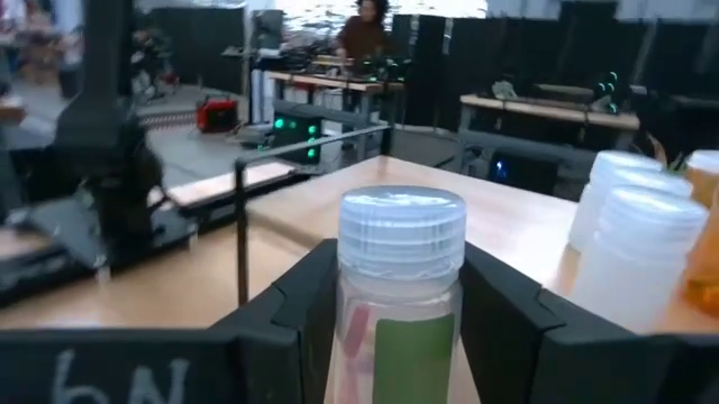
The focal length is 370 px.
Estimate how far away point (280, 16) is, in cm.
347.1
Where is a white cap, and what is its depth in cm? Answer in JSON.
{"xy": [402, 222], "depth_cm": 8.3}
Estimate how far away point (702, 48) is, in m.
2.67
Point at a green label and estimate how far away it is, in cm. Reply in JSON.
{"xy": [412, 342], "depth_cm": 8.5}
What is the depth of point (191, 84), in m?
4.08
